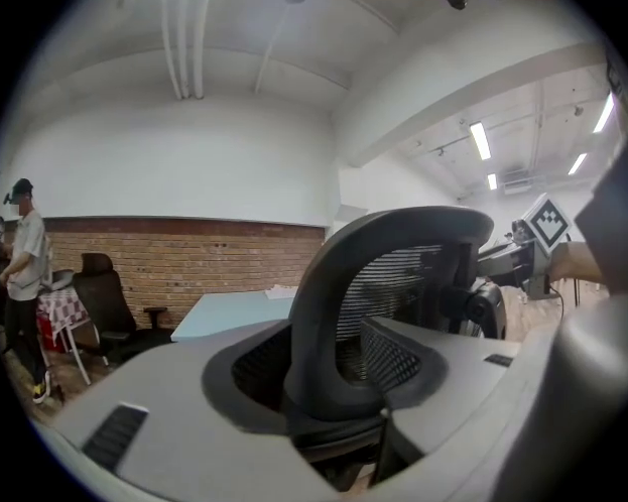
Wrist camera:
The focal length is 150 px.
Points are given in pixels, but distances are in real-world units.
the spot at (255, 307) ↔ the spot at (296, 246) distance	0.82 m
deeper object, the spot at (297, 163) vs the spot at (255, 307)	the spot at (297, 163)
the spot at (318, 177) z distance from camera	1.65 m
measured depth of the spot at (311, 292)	0.09 m
